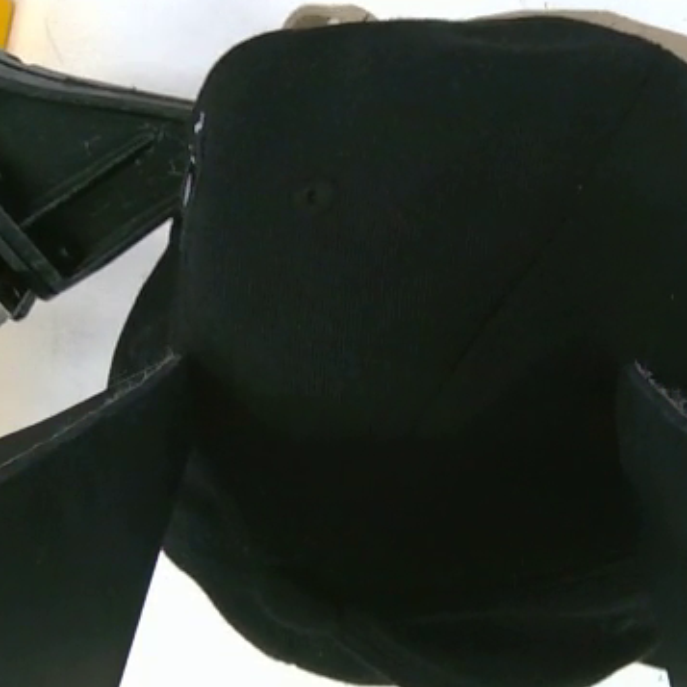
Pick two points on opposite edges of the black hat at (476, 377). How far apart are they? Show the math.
True size ~ 14.7 cm
Edge pixels: (344, 25), (590, 681)
Apparent size = sqrt((590 - 344)**2 + (681 - 25)**2) = 701 px
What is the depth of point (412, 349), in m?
0.14
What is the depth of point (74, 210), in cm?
23.8
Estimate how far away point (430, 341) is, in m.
0.14
